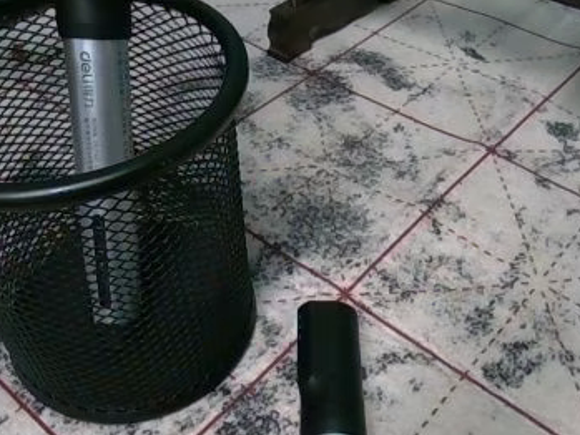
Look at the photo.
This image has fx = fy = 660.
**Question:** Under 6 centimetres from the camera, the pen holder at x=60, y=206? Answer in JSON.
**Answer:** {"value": false}

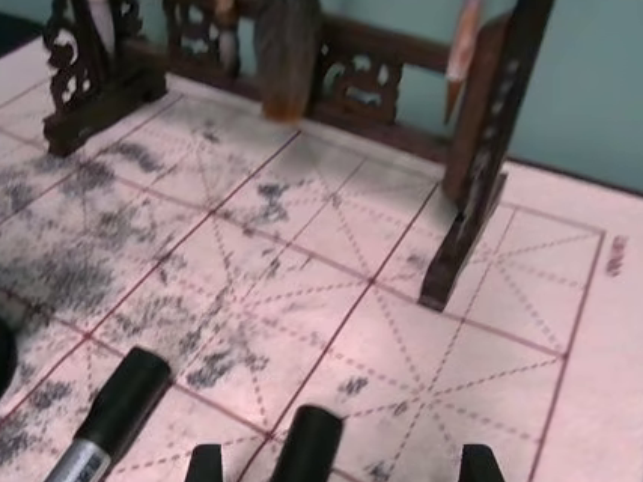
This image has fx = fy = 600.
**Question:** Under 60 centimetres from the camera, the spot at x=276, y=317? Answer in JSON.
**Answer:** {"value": true}

